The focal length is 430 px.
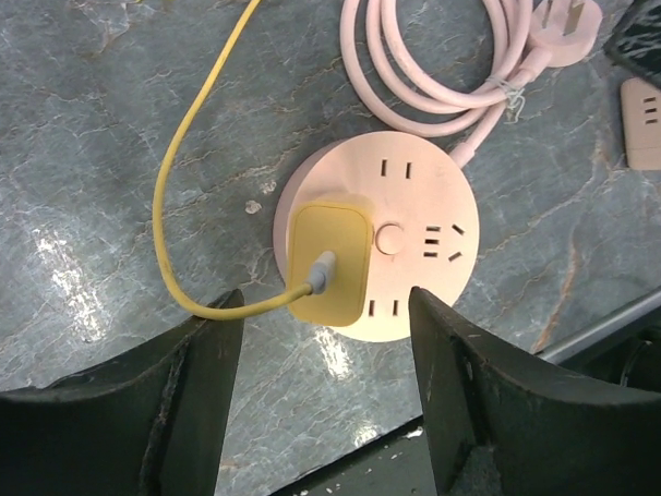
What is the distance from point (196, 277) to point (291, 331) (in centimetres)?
5.6

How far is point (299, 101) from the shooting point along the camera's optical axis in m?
0.209

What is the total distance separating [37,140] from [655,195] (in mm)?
365

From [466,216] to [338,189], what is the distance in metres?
0.069

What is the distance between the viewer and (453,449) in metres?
0.097

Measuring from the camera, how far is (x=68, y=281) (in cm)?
18.7

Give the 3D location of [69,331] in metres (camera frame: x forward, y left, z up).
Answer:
(0.190, 0.117, -0.038)

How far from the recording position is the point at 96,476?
0.199 feet

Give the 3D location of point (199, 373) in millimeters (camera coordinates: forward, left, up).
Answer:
(100, 31, -30)

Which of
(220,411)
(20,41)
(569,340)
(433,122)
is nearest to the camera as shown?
(220,411)

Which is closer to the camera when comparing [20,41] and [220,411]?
[220,411]

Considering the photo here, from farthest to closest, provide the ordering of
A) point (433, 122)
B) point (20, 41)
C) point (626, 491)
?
point (433, 122) > point (20, 41) > point (626, 491)

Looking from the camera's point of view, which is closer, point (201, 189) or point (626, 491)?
point (626, 491)

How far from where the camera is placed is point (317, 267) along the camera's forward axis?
13.1 centimetres

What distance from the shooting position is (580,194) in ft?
0.890

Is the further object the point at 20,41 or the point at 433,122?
the point at 433,122

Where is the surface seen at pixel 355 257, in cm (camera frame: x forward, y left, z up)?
(14.0, -0.8, -0.3)

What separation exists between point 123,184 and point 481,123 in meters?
0.183

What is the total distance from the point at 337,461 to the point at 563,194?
212 millimetres

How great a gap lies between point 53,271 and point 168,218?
0.053 meters

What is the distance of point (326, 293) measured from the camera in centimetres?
14.3

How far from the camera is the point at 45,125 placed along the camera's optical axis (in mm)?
177

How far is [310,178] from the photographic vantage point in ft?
0.609
